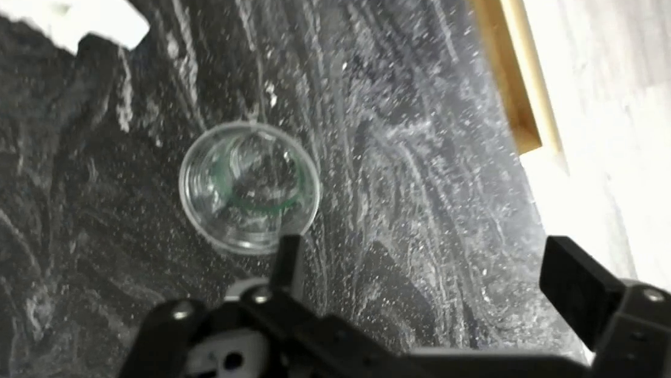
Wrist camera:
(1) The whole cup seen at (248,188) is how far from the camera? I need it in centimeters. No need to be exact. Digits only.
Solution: 40
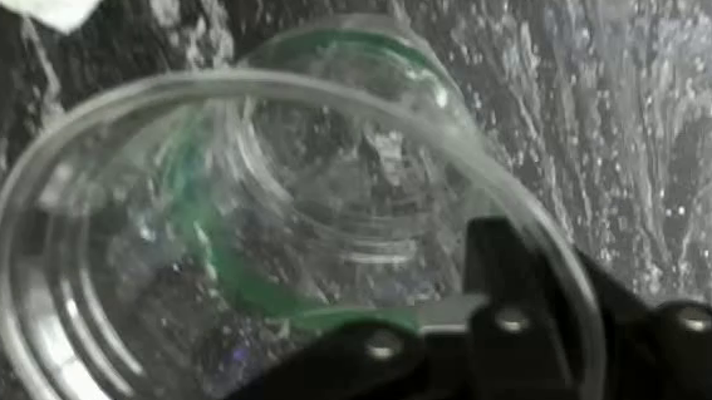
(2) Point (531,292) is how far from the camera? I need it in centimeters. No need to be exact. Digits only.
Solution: 14
